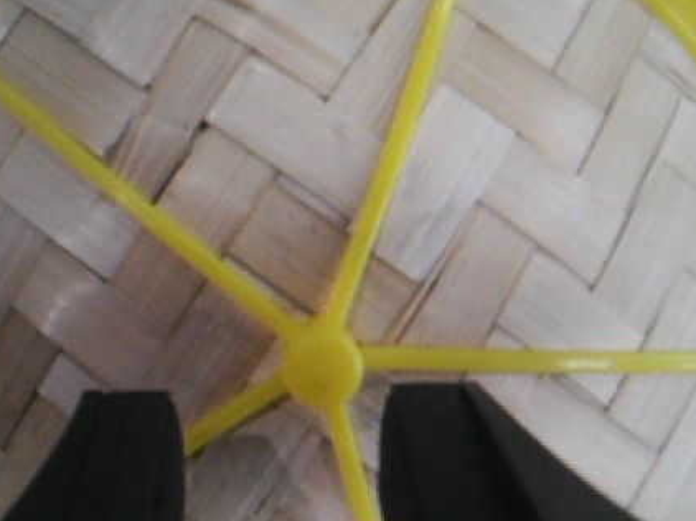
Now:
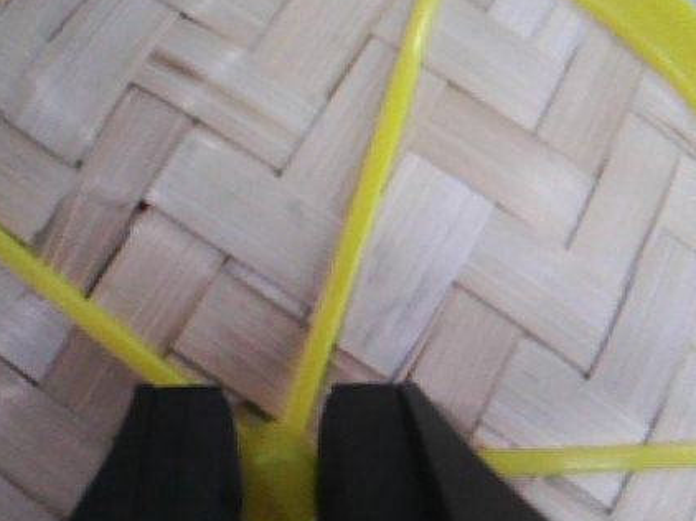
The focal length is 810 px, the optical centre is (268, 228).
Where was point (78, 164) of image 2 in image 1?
[146, 86]
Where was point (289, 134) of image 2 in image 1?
[335, 64]
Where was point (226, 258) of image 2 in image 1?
[277, 173]
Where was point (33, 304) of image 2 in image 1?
[105, 209]
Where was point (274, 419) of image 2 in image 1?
[316, 314]
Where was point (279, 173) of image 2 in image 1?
[326, 99]
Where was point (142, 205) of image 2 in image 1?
[203, 124]
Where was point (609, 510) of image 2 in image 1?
[606, 407]
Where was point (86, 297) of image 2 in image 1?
[153, 204]
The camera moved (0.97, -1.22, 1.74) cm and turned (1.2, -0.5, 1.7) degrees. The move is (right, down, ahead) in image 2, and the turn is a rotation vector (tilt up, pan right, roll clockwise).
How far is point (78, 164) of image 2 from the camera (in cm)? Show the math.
Same point in image 1: (146, 86)
Lens distortion: small
Without the rotation = (146, 86) rotated by (-1.2, 0.5, -1.7) degrees = (150, 107)
Parallax in x = 150 - 78 = 72 px
Pixels from centre = 150 - 268 = -118 px
Depth = (focal length * move right - pixels from centre * move ahead) / parallax = (810 * 0.97 - (-118) * 1.74) / 72 = (785.7 - (-205.32)) / 72 = 991.02 / 72 = 13.8 cm
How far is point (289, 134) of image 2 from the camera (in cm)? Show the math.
Same point in image 1: (335, 64)
Lens distortion: small
Without the rotation = (335, 64) rotated by (-1.2, 0.5, -1.7) degrees = (337, 79)
Parallax in y = 79 - 134 = -55 px
Pixels from centre = 79 - 228 = -149 px
Depth = (focal length * move down - pixels from centre * move ahead) / parallax = (810 * (-1.22) - (-149) * 1.74) / (-55) = (-988.2 - (-259.26)) / (-55) = -728.94 / (-55) = 13.3 cm
